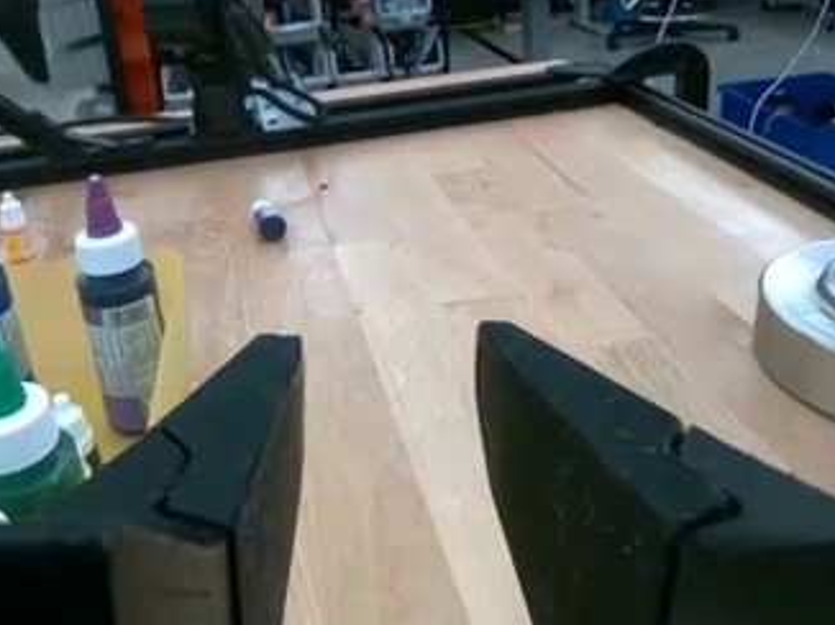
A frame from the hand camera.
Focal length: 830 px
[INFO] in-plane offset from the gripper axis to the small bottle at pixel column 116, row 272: Left: 94 millimeters; down: 92 millimeters
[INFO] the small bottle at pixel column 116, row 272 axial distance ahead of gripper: 223 millimeters
